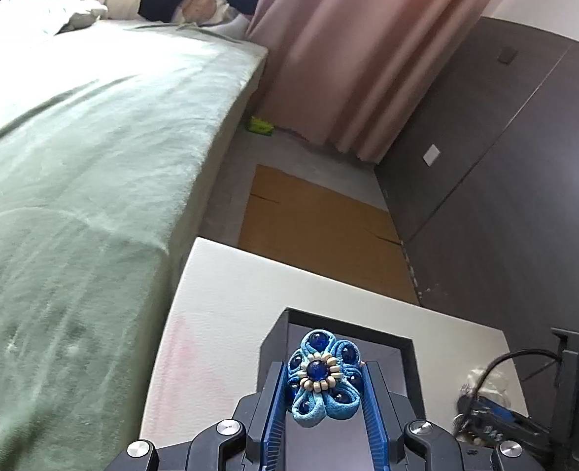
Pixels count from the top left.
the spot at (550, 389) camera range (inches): 17.3
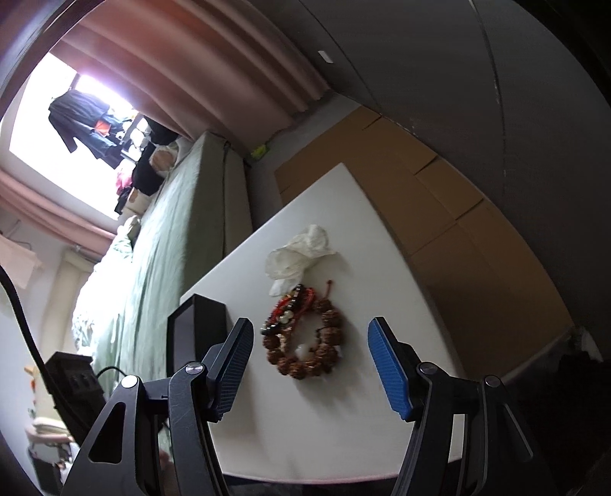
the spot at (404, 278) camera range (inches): 7.7
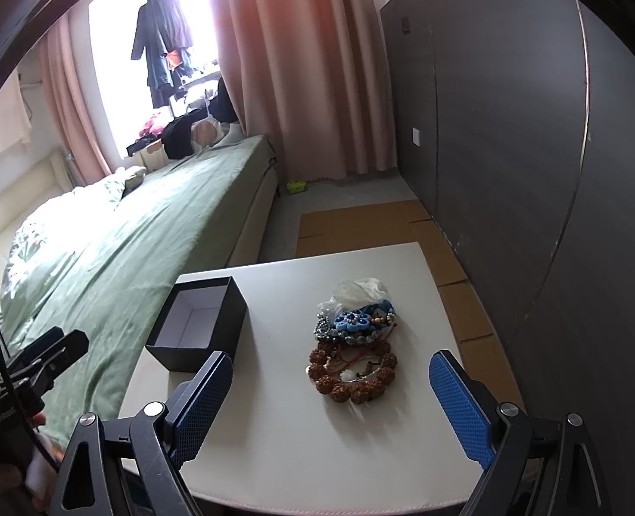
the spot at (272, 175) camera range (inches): 60.5
